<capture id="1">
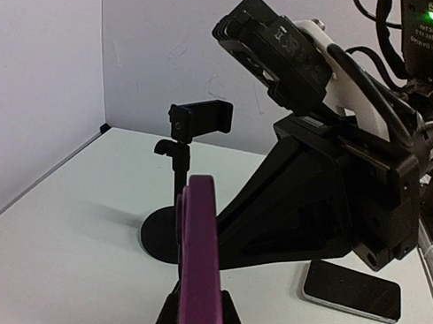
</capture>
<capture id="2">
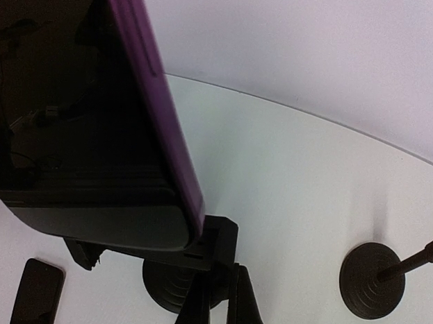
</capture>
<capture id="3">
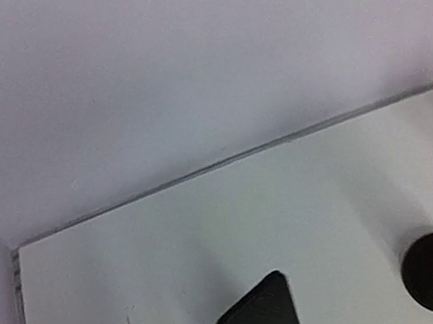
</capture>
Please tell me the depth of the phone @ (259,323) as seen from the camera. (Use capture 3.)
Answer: 12.1 in
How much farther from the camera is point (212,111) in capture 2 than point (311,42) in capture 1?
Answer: 13.8 in
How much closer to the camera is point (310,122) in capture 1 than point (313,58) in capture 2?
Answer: 9.3 in
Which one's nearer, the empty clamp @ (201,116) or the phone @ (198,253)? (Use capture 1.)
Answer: the phone
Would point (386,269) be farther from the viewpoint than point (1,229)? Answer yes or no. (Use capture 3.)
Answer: no
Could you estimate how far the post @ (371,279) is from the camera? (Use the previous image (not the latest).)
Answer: 9.8 in
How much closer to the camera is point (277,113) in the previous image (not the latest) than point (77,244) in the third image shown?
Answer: 3.8 in
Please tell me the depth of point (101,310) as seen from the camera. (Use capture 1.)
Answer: 12.2 in
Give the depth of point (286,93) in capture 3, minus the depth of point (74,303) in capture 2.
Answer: 14.2 in
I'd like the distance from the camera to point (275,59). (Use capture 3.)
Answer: 21.5 in
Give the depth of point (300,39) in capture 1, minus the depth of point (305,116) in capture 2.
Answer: -14.0 in
